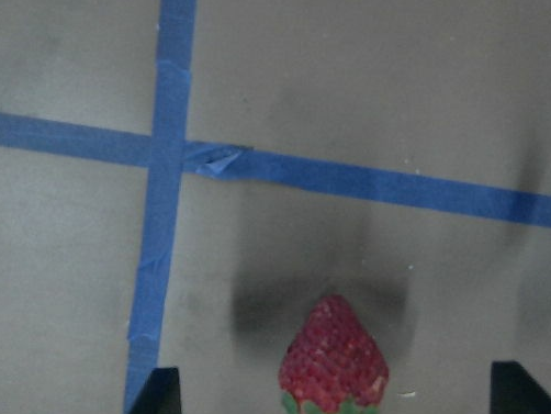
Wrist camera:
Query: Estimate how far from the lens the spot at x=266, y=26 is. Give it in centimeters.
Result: 14.3 cm
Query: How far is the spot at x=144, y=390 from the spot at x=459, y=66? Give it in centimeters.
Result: 12.4 cm
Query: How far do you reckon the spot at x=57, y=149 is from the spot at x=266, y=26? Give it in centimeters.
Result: 7.2 cm
